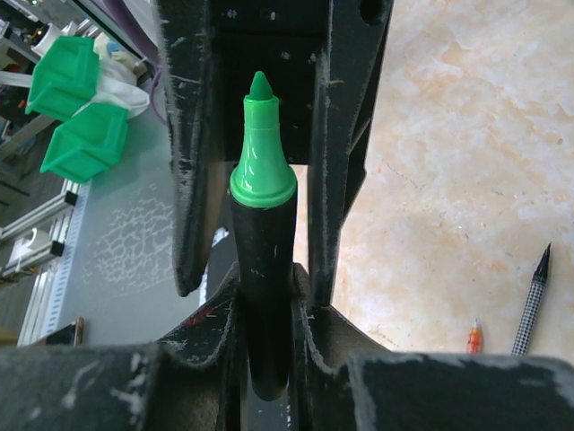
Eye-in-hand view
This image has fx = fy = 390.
What is the true 3D distance from the spot at (63, 290) to the spot at (462, 341), in inches? Number only. 27
depth from camera for the spot at (569, 190)
[inches] Number only. 13
What's the depth of the spot at (560, 312) in this frame, in inches? Number only. 12
Quick check: how far is the spot at (560, 312) from the spot at (426, 276), in inches? Number only. 4
